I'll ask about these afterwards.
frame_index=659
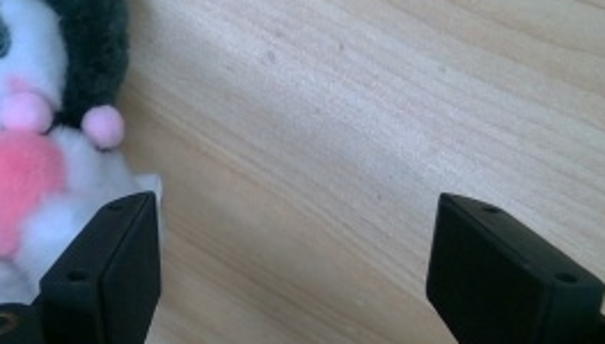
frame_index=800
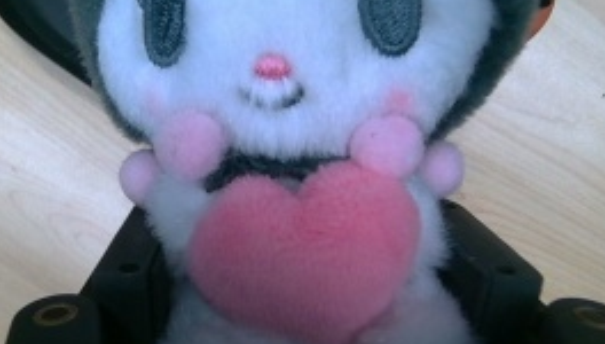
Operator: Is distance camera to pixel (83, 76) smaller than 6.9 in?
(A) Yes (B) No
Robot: (B)
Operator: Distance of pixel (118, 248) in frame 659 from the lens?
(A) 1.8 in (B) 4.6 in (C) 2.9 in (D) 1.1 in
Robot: (C)
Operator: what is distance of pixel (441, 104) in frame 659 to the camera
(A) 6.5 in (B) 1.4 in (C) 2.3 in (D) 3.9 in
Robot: (A)
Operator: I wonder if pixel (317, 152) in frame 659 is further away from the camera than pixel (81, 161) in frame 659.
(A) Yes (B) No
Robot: (A)
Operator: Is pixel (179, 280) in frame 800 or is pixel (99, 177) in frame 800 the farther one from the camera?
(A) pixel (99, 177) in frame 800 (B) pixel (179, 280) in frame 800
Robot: (A)
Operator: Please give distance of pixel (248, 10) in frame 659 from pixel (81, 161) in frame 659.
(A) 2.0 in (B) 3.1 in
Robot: (B)
